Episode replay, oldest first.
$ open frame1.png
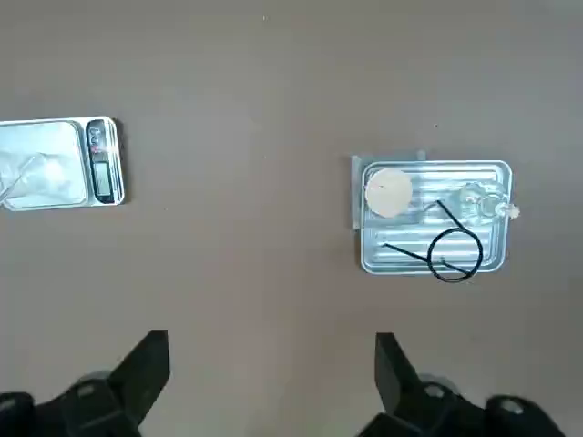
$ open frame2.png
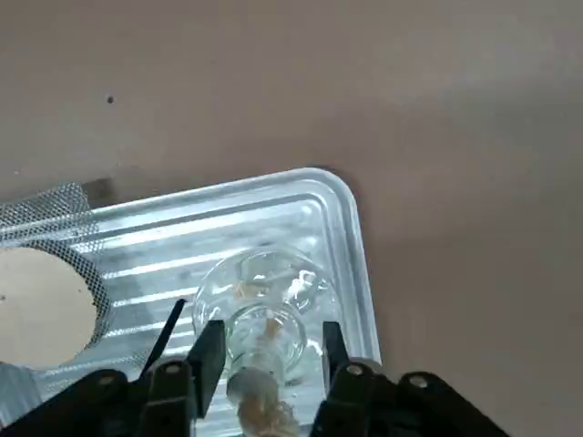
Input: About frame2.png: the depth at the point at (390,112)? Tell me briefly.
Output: Roughly 20.3 centimetres.
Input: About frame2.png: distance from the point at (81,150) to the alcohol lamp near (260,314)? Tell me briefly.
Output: About 14.7 centimetres.
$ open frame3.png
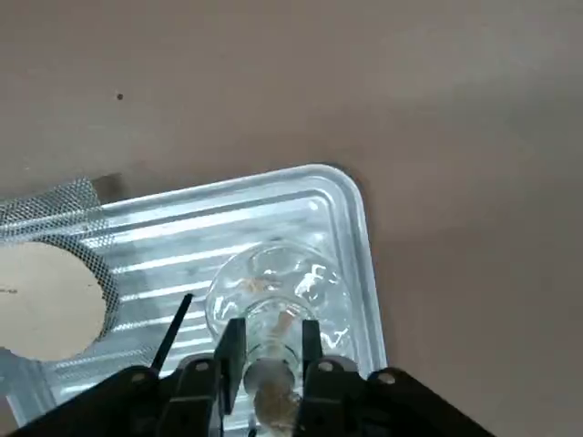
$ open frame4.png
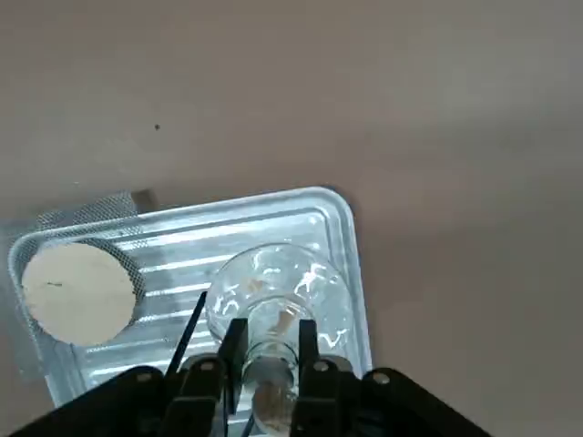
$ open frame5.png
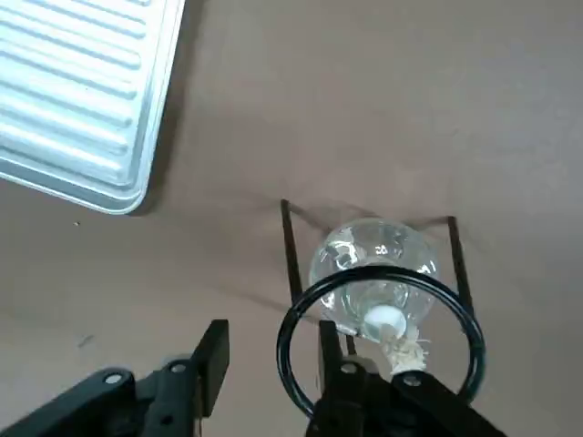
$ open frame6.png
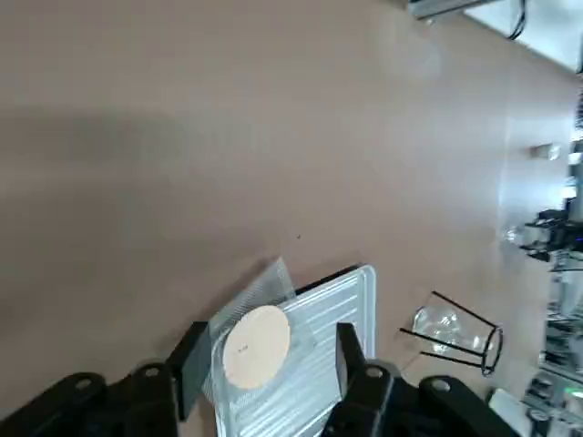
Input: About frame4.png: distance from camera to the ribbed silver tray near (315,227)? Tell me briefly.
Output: The camera is 26.3 centimetres from the ribbed silver tray near (315,227).
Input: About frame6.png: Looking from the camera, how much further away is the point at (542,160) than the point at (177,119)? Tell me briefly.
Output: The gap is 79.0 centimetres.
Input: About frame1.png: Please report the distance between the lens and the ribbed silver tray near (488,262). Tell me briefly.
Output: It's about 63.5 centimetres away.
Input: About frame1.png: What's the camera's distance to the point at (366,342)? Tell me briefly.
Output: Roughly 66.7 centimetres.
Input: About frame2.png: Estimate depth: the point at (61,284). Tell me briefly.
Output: Looks like 21.7 centimetres.
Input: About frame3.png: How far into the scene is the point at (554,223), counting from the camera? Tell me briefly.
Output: About 22.0 centimetres.
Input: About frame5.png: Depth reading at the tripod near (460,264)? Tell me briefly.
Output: Roughly 24.2 centimetres.
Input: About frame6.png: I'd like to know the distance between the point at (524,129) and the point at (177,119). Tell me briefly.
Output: The distance is about 93.8 centimetres.
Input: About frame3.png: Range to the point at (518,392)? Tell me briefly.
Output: That's 25.0 centimetres.
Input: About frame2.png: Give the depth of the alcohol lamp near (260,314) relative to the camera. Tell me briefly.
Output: Looks like 17.2 centimetres.
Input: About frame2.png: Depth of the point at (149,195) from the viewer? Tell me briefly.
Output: Maybe 21.7 centimetres.
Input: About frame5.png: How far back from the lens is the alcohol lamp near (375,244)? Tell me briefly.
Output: Its depth is about 21.0 centimetres.
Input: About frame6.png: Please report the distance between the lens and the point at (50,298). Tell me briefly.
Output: Maybe 23.0 centimetres.
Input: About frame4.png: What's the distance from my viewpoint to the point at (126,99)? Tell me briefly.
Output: Looks like 24.8 centimetres.
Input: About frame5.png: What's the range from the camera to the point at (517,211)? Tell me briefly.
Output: The camera is 23.7 centimetres from the point at (517,211).
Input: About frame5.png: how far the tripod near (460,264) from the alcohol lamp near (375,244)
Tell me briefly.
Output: Roughly 7.5 centimetres in a straight line.
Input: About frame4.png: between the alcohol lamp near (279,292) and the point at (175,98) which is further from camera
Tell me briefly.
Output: The point at (175,98) is farther.
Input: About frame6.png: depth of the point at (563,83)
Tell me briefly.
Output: It's roughly 109.9 centimetres from the lens.
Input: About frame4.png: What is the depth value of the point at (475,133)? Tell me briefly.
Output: It's 25.1 centimetres away.
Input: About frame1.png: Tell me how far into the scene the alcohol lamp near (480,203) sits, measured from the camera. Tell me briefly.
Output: About 61.8 centimetres.
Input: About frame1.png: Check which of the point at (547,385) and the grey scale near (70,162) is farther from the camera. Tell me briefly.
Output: The point at (547,385) is the more distant one.
